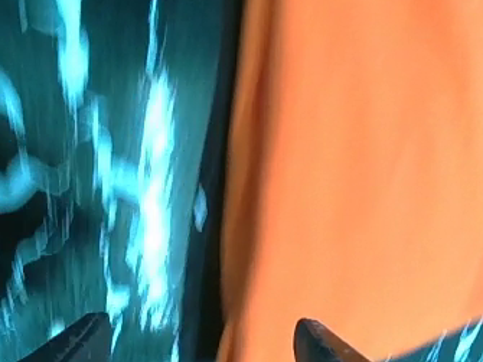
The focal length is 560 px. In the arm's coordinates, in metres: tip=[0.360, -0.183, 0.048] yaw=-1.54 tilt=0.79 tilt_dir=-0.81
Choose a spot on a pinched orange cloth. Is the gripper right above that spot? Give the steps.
Pinched orange cloth: at (414, 42)
Spot straight below the gripper: (129, 285)
Error right in the picture ≈ 0.101 m
Error up in the picture ≈ 0.073 m
Picture right, in the arm's axes = (cos(yaw), sin(yaw)) = (cos(-1.54), sin(-1.54)) = (0.031, -1.000)
Picture up, in the arm's axes = (-sin(yaw), cos(yaw)) = (1.000, 0.031)
Move = error right * picture right + error up * picture up = 0.101 * (0.031, -1.000) + 0.073 * (1.000, 0.031) = (0.076, -0.099) m
Target = tip + move = (0.360, -0.183) + (0.076, -0.099) = (0.436, -0.282) m
Distance to move = sqrt(0.076^2 + (-0.099)^2) = 0.125 m
Lined up (within 0.02 m)? 0.125 >= 0.02, so no
